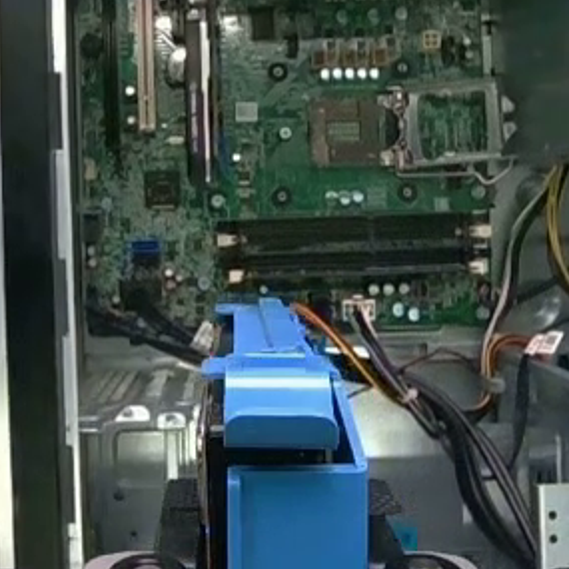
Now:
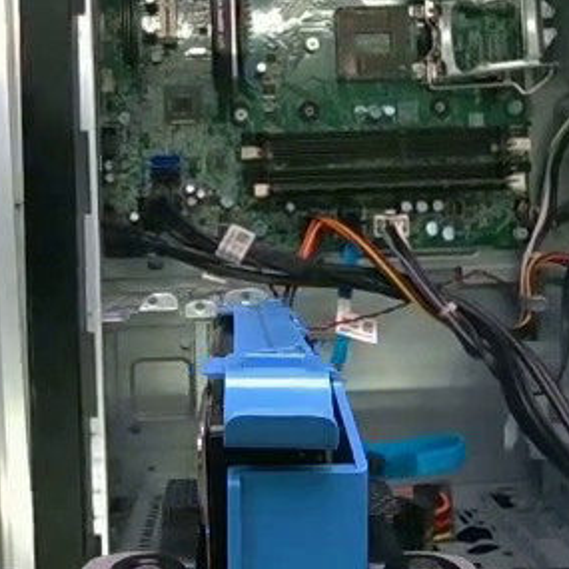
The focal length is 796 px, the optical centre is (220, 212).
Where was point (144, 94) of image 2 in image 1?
[125, 181]
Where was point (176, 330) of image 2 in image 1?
[157, 402]
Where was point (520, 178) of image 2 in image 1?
[481, 264]
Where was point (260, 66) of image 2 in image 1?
[235, 155]
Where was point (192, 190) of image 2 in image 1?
[171, 274]
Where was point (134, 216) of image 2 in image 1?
[116, 298]
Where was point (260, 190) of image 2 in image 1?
[234, 276]
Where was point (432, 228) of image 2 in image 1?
[398, 309]
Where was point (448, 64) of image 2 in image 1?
[414, 152]
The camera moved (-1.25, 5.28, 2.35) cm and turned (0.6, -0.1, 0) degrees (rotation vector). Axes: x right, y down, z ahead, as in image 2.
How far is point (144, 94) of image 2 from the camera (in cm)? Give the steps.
Same point in image 1: (125, 181)
Lens distortion: small
Without the rotation = (125, 181) rotated by (-0.6, 0.1, 0) degrees = (126, 189)
Disparity in y = 189 - 94 = 95 px
Pixels from centre = 189 - 212 = -23 px
Depth = (focal length * move down - pixels from centre * move ahead) / disparity = (796 * 5.28 - (-23) * 2.35) / 95 = (4202.88 - (-54.05)) / 95 = 4256.93 / 95 = 44.8 cm
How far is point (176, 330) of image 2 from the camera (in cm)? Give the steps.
Same point in image 1: (157, 402)
Lens distortion: small
Without the rotation = (157, 402) rotated by (-0.6, 0.1, 0) degrees = (158, 411)
Disparity in y = 411 - 330 = 81 px
Pixels from centre = 411 - 212 = 199 px
Depth = (focal length * move down - pixels from centre * move ahead) / disparity = (796 * 5.28 - 199 * 2.35) / 81 = (4202.88 - 467.65) / 81 = 3735.23 / 81 = 46.1 cm
